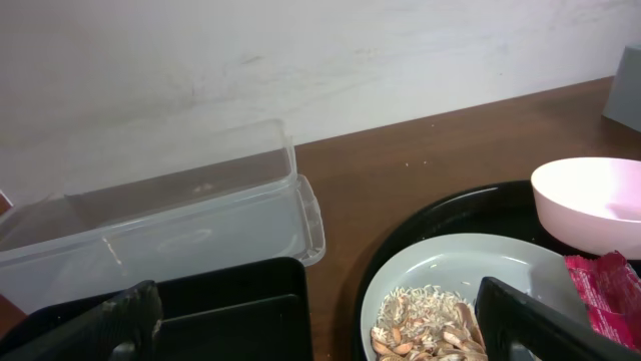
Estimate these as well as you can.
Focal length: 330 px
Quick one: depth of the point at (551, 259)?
27.3 cm
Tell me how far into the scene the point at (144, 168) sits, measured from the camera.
61.8 cm
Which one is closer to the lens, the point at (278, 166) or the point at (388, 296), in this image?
the point at (388, 296)
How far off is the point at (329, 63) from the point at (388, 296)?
42.0 cm
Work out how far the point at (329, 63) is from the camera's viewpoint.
56.8 cm
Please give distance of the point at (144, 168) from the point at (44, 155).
16.9 cm
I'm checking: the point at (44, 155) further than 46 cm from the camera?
yep
